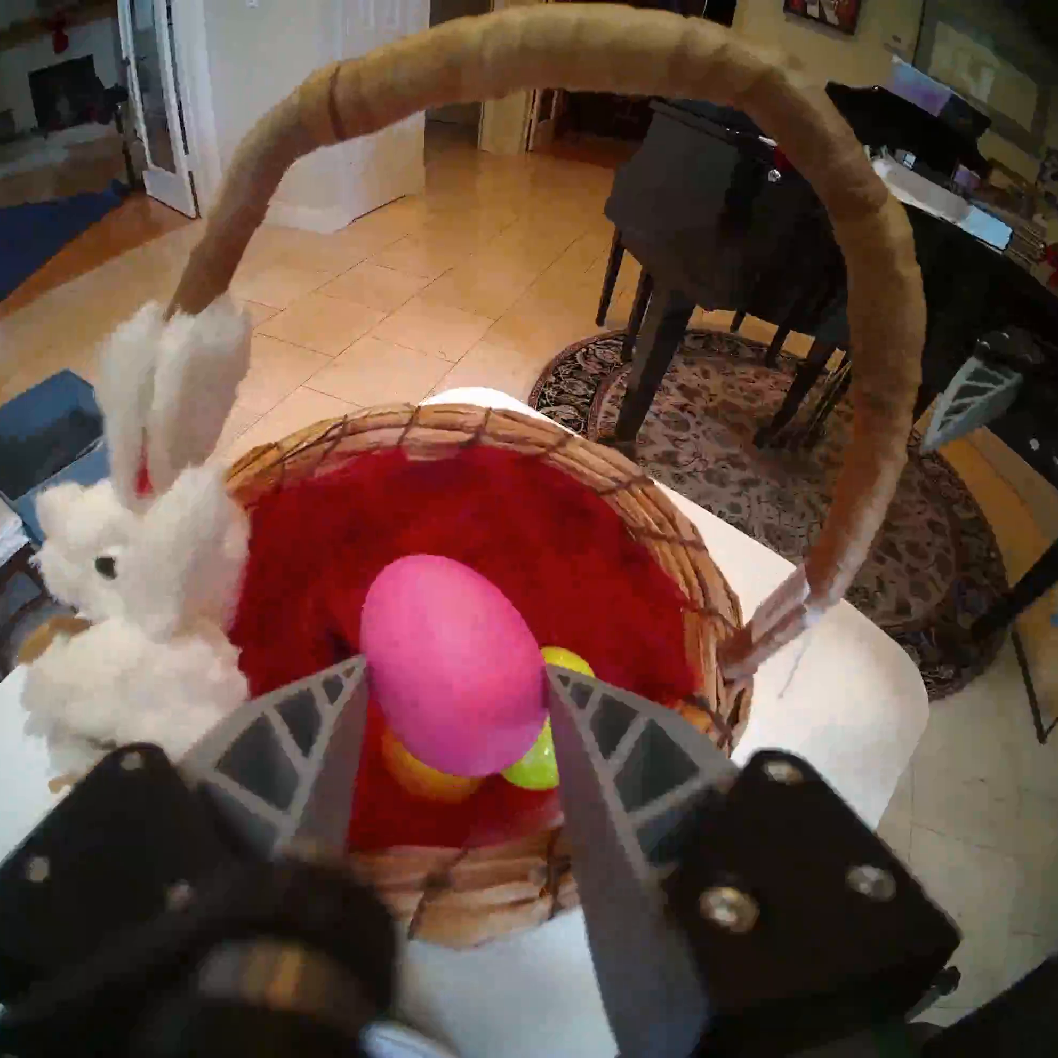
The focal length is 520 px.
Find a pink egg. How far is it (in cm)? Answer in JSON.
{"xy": [454, 659], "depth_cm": 11.5}
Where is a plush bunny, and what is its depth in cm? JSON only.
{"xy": [145, 548], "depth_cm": 12.1}
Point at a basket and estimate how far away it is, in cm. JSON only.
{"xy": [458, 898], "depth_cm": 13.1}
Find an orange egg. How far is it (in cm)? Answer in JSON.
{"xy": [425, 787], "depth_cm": 16.0}
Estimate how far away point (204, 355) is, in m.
0.13
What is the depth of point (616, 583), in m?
0.22
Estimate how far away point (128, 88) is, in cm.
252.6
